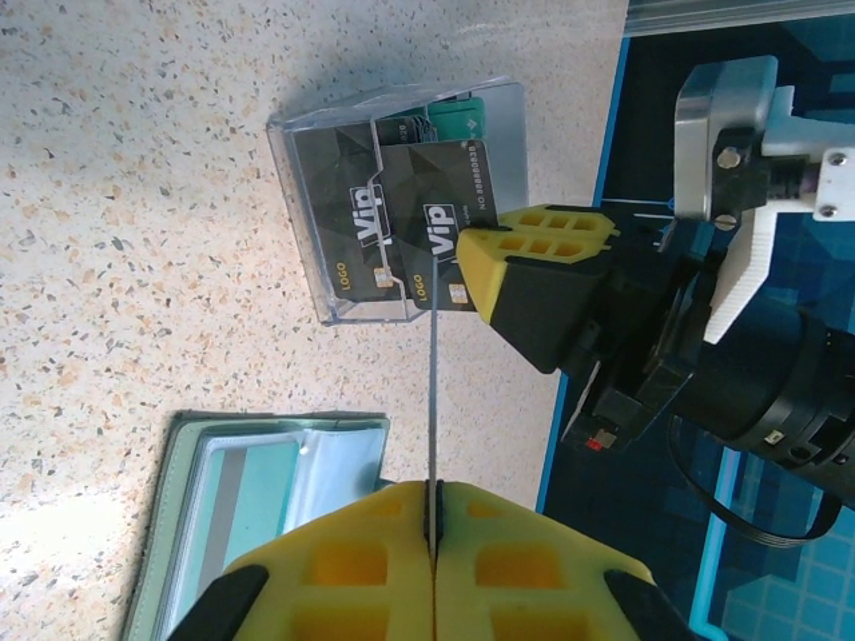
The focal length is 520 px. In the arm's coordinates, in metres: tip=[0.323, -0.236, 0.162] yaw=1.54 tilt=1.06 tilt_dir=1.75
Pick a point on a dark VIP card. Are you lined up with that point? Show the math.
Dark VIP card: at (437, 187)
Where the gripper would land if lowered straight down: (37, 359)
Offset right in the picture ~ 0.134 m
Offset up in the picture ~ 0.049 m
Picture right, in the arm's axes = (cos(yaw), sin(yaw)) = (cos(1.54), sin(1.54)) = (0.031, 1.000)
Picture up, in the arm's axes = (-sin(yaw), cos(yaw)) = (-1.000, 0.031)
Move = offset right * picture right + offset up * picture up = 0.134 * (0.031, 1.000) + 0.049 * (-1.000, 0.031) = (-0.045, 0.136) m
Target = tip + move = (0.323, -0.236) + (-0.045, 0.136) = (0.278, -0.100) m
Length of the move = sqrt((-0.045)**2 + 0.136**2) = 0.143 m
Lined up (within 0.02 m)? 0.143 >= 0.02, so no
